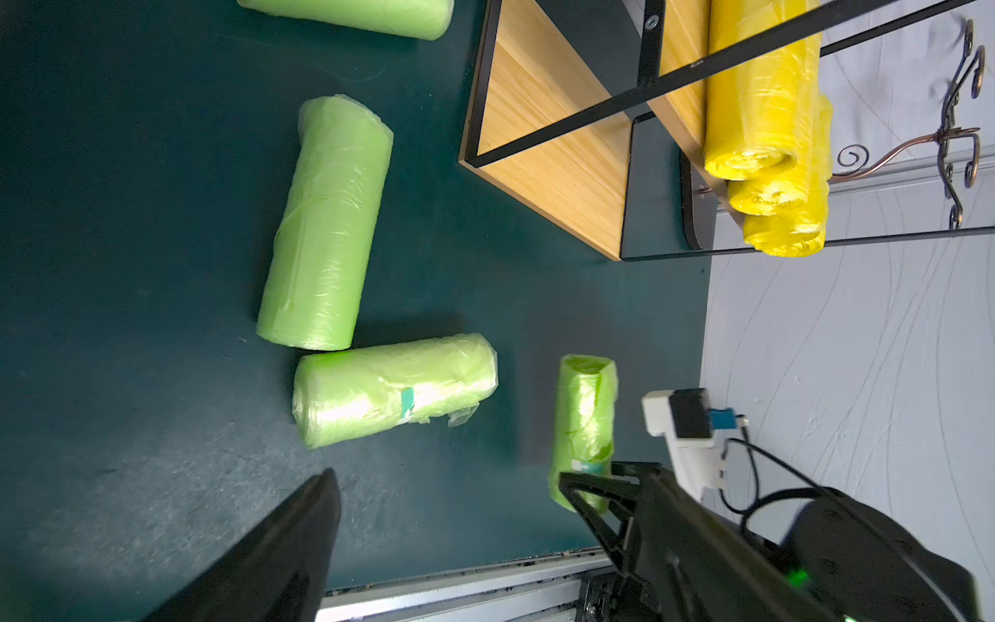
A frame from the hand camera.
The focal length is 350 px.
Q1. If a plan requires the outermost yellow roll seen at x=751, y=115 to be left of the gripper in the camera view, is that requirement met?
A1. No.

Q2. One person says the outermost yellow roll seen at x=751, y=115 is left of the light green roll seen at x=588, y=377 in the camera view; another says right. Which word did the mistaken person use: left or right?
A2. Left.

Q3. If a ripple spread out evenly in all directions from the camera, which object would it pass second, the outermost yellow roll seen at x=751, y=115 or the light green roll seen at x=588, y=377?
A3. The light green roll.

Q4. If the true camera distance of the outermost yellow roll seen at x=751, y=115 were mistakenly recorded as the distance of the light green roll seen at x=588, y=377, would the recorded value for the light green roll seen at x=588, y=377 be too low or too high?
A4. Too low.

